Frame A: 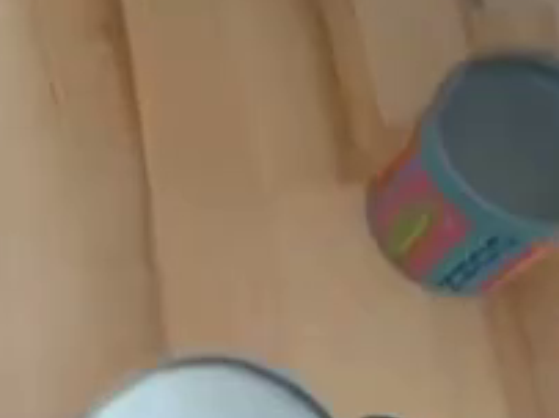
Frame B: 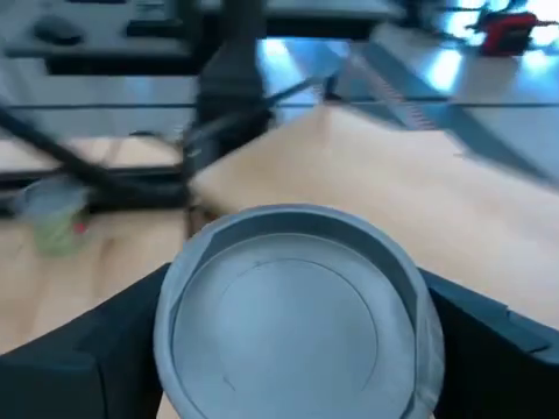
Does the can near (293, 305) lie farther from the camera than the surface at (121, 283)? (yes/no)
No.

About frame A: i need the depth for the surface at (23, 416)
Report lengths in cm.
About 28.1 cm.

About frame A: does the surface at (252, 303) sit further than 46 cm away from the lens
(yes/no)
No.

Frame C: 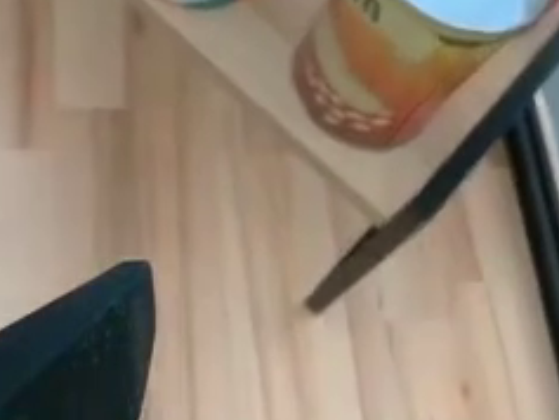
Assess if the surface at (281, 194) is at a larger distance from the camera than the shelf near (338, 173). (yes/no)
Yes.

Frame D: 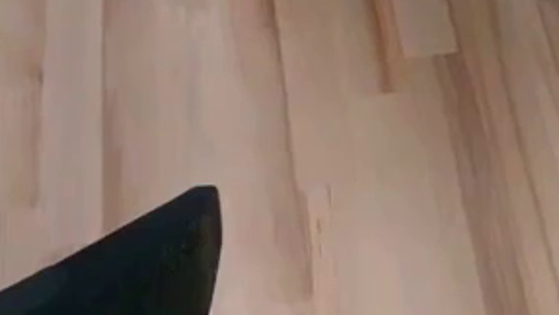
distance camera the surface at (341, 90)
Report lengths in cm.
About 47.6 cm.

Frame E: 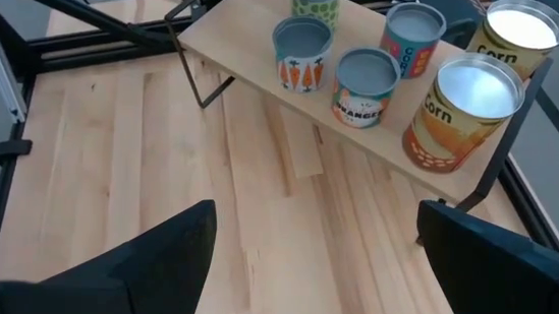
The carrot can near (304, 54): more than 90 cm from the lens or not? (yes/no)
No.

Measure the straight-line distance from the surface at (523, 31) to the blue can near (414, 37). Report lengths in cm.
About 9.7 cm.

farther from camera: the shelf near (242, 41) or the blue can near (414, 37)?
The shelf.

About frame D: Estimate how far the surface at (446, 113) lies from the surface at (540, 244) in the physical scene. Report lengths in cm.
About 11.3 cm.

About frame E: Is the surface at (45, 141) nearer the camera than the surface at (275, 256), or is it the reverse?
The surface at (275, 256).

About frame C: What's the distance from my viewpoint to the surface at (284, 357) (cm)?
About 44.5 cm.

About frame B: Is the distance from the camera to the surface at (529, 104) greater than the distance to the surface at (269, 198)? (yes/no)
Yes.

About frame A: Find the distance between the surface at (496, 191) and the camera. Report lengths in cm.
About 30.1 cm.

